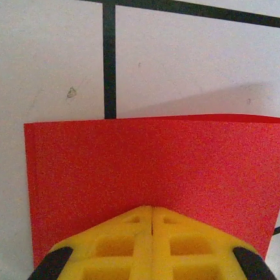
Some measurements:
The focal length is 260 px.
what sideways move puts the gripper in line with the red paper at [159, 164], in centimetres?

0.3 centimetres right.

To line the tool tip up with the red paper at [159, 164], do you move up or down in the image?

Up.

